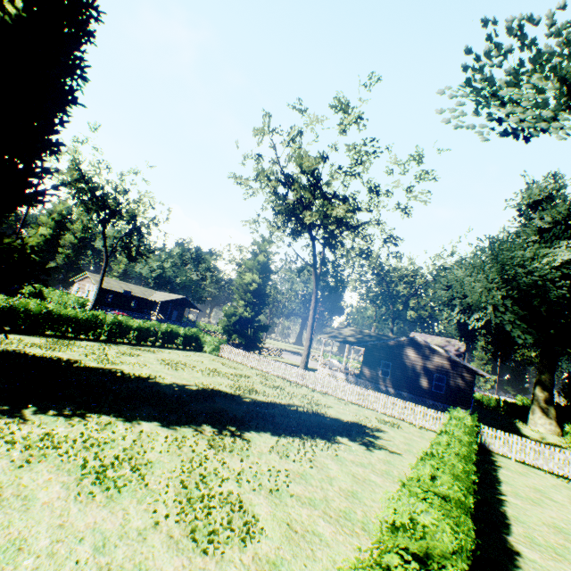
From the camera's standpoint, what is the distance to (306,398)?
779 inches

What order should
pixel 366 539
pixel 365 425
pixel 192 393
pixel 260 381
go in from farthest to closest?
1. pixel 260 381
2. pixel 365 425
3. pixel 192 393
4. pixel 366 539

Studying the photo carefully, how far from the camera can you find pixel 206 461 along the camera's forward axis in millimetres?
7992

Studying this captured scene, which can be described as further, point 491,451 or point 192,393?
point 491,451

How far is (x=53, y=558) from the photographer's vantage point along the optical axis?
167 inches

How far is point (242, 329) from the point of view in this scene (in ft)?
119

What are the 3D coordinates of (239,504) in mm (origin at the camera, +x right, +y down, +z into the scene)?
(-1030, 4912, 6402)

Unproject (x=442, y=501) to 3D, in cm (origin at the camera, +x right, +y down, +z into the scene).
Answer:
(297, 408, 538)

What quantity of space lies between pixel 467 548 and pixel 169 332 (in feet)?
92.4

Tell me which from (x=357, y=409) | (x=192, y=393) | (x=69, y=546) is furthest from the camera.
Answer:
(x=357, y=409)

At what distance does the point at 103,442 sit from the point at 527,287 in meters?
34.0

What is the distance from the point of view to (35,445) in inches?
273

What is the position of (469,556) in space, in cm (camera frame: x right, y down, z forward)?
(258, 379, 400)

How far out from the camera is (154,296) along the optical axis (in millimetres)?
61781

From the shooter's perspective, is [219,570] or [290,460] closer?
[219,570]

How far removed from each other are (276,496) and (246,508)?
1.03m

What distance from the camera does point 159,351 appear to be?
79.7ft

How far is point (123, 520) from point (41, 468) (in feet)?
8.07

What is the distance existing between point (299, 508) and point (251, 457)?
2.51 metres

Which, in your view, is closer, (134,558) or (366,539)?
(134,558)

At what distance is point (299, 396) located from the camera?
19812 mm

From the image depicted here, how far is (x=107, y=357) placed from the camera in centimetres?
1784

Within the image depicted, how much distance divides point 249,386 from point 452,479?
14.4 m
